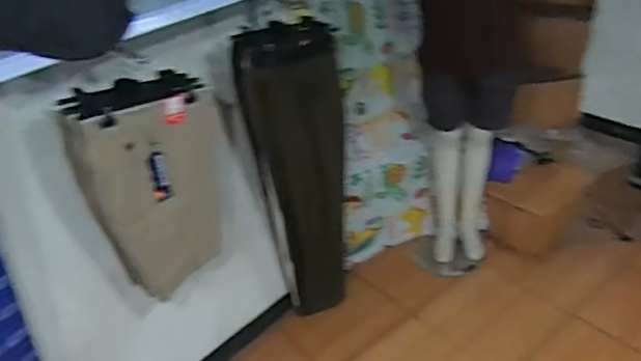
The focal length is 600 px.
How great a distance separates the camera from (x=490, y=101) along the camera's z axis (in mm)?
2089

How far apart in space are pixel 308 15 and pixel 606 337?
1409 millimetres

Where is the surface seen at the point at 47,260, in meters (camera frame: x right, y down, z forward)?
(-0.743, 0.219, 1.623)

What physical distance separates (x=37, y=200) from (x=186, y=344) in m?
0.663

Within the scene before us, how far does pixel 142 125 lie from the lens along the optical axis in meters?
1.436

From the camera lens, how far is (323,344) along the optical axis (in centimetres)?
199.4

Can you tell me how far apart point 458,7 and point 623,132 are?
1157 mm

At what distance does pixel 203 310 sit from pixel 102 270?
37.7cm

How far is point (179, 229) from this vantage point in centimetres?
161.3

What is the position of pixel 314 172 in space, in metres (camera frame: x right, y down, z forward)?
(-0.018, -0.024, 1.871)

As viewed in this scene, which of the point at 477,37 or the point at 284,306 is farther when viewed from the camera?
the point at 284,306

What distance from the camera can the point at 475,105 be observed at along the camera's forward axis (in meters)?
2.090

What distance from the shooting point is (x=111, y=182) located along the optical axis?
1.417 meters

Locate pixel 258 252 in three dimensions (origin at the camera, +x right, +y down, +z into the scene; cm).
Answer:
(-21.5, 25.1, 207.9)

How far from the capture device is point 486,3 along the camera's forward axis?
1.860 metres

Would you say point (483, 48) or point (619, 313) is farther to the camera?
point (619, 313)

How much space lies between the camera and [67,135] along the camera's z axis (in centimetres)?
134.9

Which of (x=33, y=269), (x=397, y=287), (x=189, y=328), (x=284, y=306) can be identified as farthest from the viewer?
(x=397, y=287)

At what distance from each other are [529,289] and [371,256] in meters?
0.641

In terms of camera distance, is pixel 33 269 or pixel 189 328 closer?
pixel 33 269

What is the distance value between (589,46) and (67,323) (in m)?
2.344

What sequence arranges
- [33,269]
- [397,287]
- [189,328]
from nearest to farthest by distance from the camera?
[33,269] < [189,328] < [397,287]

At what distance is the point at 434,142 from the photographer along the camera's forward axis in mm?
2295
